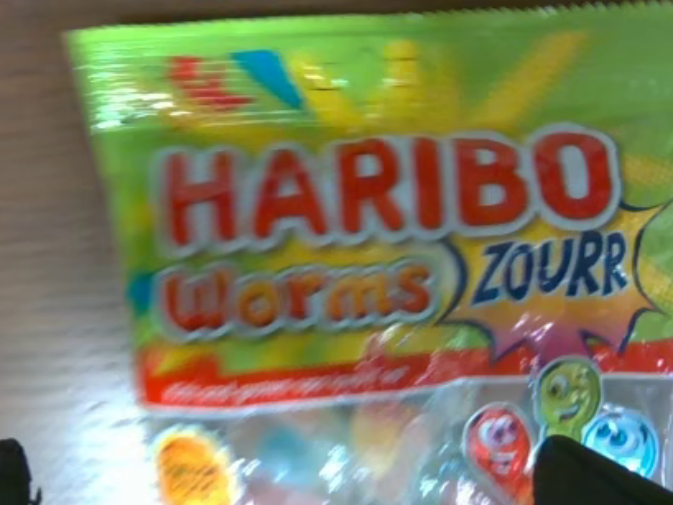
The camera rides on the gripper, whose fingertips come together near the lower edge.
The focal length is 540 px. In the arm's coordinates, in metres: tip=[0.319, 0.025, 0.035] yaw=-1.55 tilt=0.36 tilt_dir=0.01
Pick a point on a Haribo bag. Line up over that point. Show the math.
Haribo bag: at (394, 176)
Spot straight below the gripper: (272, 426)
Error right in the picture ≈ 0.028 m
Error up in the picture ≈ 0.058 m
Picture right, in the arm's axes = (cos(yaw), sin(yaw)) = (cos(-1.55), sin(-1.55)) = (0.021, -1.000)
Picture up, in the arm's axes = (-sin(yaw), cos(yaw)) = (1.000, 0.021)
Move = error right × picture right + error up × picture up = 0.028 × (0.021, -1.000) + 0.058 × (1.000, 0.021) = (0.059, -0.027) m
New position = tip + move = (0.319, 0.025) + (0.059, -0.027) = (0.378, -0.002) m
Distance to move = √(0.059² + (-0.027)²) = 0.065 m
Lined up already (within 0.02 m)? 0.065 ≥ 0.02, so no
